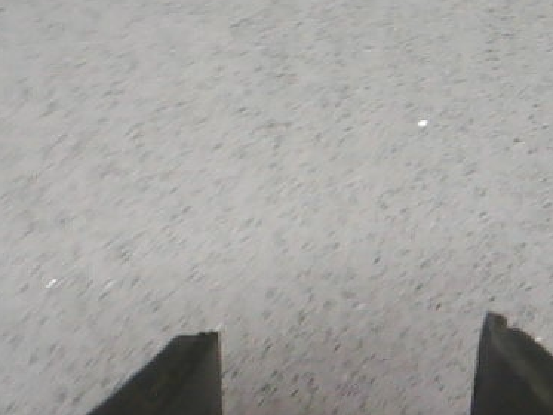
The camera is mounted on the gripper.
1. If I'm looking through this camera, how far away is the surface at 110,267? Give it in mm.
Around 342 millimetres.
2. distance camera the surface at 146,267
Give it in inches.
About 13.4 inches from the camera.
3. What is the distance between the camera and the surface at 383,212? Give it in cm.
Close to 34.9 centimetres.
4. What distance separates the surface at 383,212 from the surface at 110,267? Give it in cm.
approx 12.9 centimetres
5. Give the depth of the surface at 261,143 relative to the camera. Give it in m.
The depth is 0.367 metres.
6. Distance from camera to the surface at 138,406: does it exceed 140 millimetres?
No.
